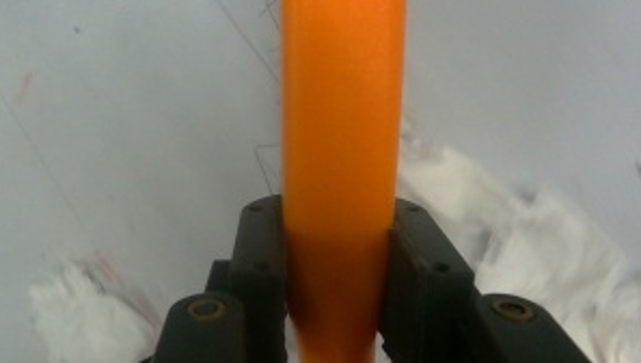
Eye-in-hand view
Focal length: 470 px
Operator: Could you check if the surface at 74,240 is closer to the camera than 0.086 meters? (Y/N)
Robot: N
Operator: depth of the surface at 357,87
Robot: ~8.5 centimeters
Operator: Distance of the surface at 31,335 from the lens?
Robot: ~17.0 centimeters
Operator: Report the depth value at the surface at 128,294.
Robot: ~16.5 centimeters
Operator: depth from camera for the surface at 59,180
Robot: ~17.2 centimeters
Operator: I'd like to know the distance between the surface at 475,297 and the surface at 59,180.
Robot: ~15.9 centimeters
